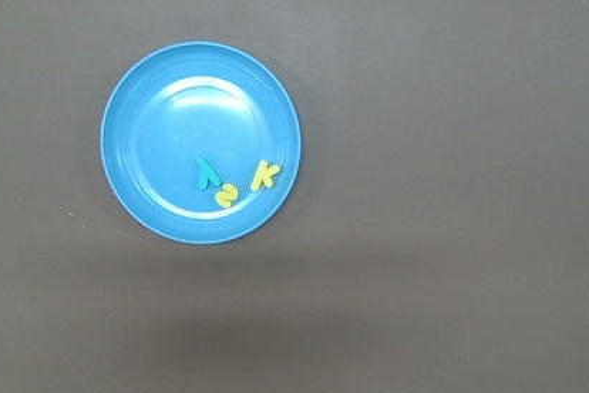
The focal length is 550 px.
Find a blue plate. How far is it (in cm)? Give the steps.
Position in the image: (201, 131)
Edges: (201, 42), (201, 242)
Apparent size = 242 − 42 = 200 px
Actual size ≈ 19.8 cm
Depth = focal length × actual size ÷ apparent size = 550 × 19.8 ÷ 200 = 54.5 cm
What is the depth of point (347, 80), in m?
0.56
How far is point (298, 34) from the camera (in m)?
0.55
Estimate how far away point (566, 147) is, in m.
0.56
